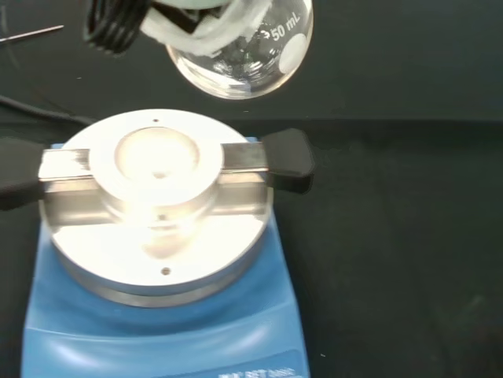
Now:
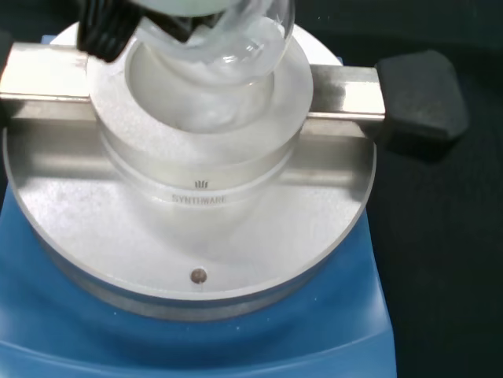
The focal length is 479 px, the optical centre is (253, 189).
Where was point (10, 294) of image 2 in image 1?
[48, 304]
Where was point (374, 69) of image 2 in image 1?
[261, 142]
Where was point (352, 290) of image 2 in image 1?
[268, 280]
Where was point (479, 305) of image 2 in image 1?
[373, 295]
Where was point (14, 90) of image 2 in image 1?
[47, 176]
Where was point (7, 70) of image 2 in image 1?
[42, 165]
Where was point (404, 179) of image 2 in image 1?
[314, 216]
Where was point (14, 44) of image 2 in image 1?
[43, 150]
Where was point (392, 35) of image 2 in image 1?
[299, 119]
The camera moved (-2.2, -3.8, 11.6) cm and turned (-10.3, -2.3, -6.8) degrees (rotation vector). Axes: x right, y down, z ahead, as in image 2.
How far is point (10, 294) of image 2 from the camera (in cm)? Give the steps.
Match in image 1: (48, 304)
Lens distortion: small
Without the rotation = (48, 304) rotated by (10.3, 2.3, 6.8) degrees = (68, 192)
Disparity in y = 192 − 294 = -102 px
Pixels from centre = 192 − 189 = 3 px
Depth = (focal length × move down − pixels from centre × move ahead) ÷ disparity = (479 × (-3.8) − 3 × 11.6) ÷ (-102) = (-1820.2 − 34.8) ÷ (-102) = -1855 ÷ (-102) = 18.2 cm
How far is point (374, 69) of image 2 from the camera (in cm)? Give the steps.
Match in image 1: (261, 142)
Lens distortion: small
Without the rotation = (261, 142) rotated by (10.3, 2.3, 6.8) degrees = (292, 55)
Disparity in x = 292 − 374 = -82 px
Pixels from centre = 292 − 253 = 39 px
Depth = (focal length × move right − pixels from centre × move ahead) ÷ disparity = (479 × (-2.2) − 39 × 11.6) ÷ (-82) = (-1053.8 − 452.4) ÷ (-82) = -1506.2 ÷ (-82) = 18.4 cm
